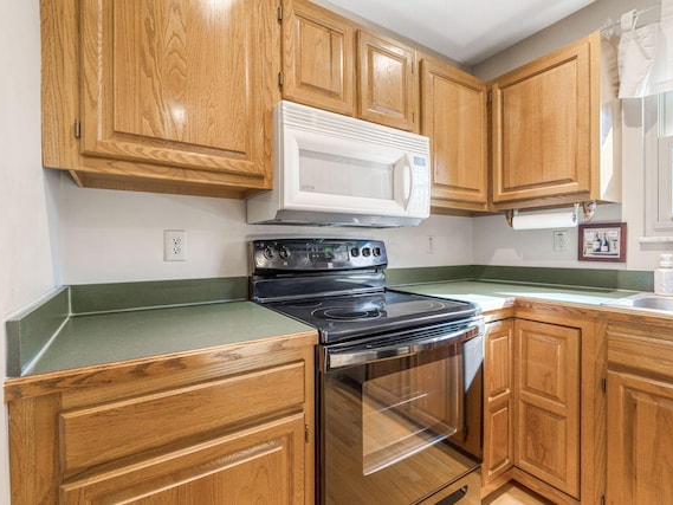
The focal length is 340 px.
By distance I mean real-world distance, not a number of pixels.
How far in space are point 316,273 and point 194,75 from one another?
36.2 inches

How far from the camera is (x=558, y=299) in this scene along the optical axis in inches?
60.4

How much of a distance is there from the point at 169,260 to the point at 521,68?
79.9 inches

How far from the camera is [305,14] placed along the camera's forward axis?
4.33ft

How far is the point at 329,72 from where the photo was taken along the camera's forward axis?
1390mm

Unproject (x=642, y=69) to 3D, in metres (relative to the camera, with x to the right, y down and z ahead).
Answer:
(1.40, -0.84, 1.59)

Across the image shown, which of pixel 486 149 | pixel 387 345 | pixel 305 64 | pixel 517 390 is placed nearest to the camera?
pixel 387 345

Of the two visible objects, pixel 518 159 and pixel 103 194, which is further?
pixel 518 159

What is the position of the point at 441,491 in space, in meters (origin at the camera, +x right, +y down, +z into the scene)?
(0.40, 0.91, 1.29)

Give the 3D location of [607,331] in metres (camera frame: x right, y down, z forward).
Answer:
(1.04, 0.30, 1.33)

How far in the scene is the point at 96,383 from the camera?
686 millimetres

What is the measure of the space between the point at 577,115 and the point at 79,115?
2028 millimetres

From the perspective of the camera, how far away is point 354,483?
1036mm

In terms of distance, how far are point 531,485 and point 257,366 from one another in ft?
4.96

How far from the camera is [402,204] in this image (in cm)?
151

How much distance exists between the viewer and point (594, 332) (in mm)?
1367

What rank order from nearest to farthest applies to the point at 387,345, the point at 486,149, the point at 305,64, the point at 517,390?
the point at 387,345
the point at 305,64
the point at 517,390
the point at 486,149

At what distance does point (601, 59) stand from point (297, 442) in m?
2.08

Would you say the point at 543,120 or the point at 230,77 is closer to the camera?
the point at 230,77

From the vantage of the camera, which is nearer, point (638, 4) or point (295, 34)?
point (295, 34)

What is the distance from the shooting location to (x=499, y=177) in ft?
6.40

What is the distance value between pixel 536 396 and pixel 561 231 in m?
0.98

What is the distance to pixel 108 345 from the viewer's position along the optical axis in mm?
821
